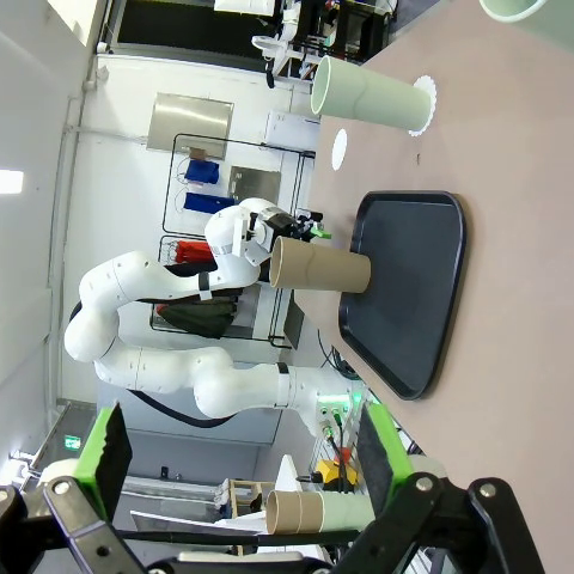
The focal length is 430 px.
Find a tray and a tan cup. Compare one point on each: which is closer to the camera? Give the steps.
Tray: pixel (416, 288), depth ≈ 53.7 cm
Tan cup: pixel (319, 268), depth ≈ 67.5 cm
Depths: 53.7 < 67.5
Closer to the camera: tray
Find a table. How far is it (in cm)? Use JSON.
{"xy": [529, 239], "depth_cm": 33.2}
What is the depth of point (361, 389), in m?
0.990
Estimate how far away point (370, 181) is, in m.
0.734
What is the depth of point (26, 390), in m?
4.052
